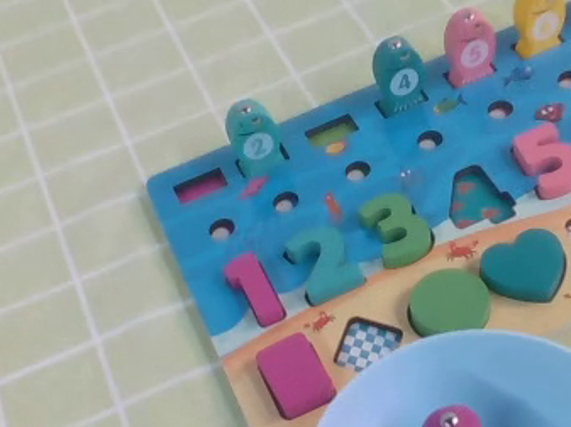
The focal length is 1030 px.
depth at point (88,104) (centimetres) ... 58.2
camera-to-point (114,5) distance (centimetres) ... 64.0
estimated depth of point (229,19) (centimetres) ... 60.8
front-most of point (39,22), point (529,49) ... point (529,49)
